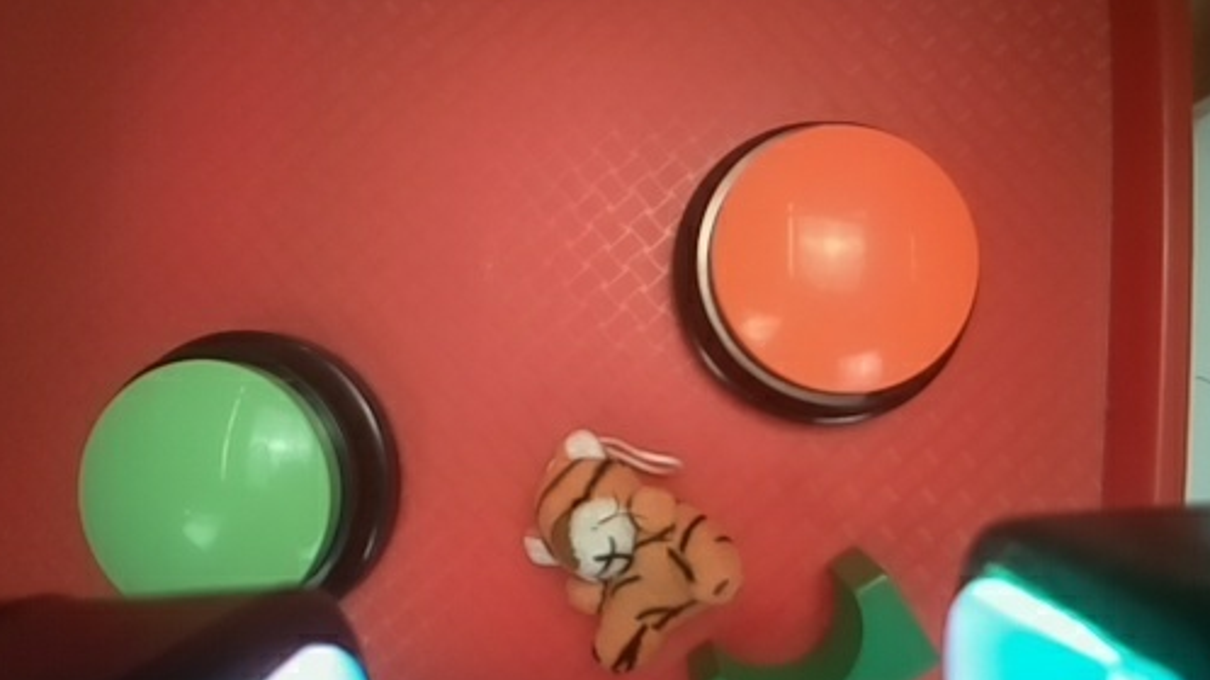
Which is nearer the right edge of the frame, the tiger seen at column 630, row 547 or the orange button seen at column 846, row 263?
The orange button
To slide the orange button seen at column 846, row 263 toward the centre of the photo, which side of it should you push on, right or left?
Right
